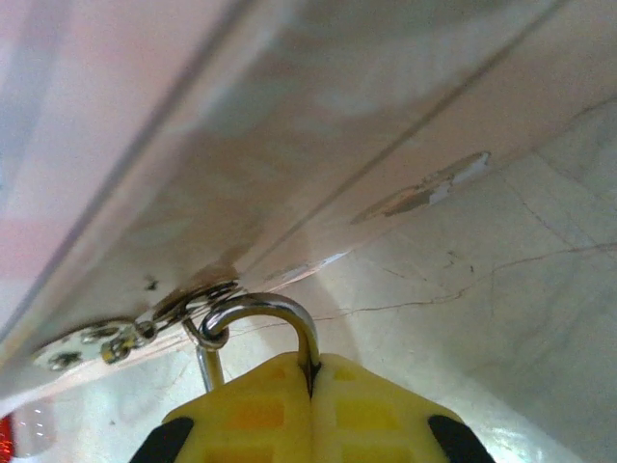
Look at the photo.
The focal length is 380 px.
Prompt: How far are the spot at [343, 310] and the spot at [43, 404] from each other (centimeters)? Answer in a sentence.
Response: The vector from the spot at [343, 310] to the spot at [43, 404] has a length of 32.4 cm.

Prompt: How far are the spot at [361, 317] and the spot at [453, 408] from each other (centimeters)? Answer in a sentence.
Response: The vector from the spot at [361, 317] to the spot at [453, 408] has a length of 3.4 cm.

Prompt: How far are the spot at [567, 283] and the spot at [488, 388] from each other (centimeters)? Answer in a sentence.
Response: The vector from the spot at [567, 283] to the spot at [488, 388] has a length of 3.3 cm.

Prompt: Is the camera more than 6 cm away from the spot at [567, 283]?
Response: yes

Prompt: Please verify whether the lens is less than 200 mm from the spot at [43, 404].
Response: no

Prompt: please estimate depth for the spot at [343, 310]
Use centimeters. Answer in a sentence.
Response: Along the camera's viewing axis, the spot at [343, 310] is 12.0 cm out.

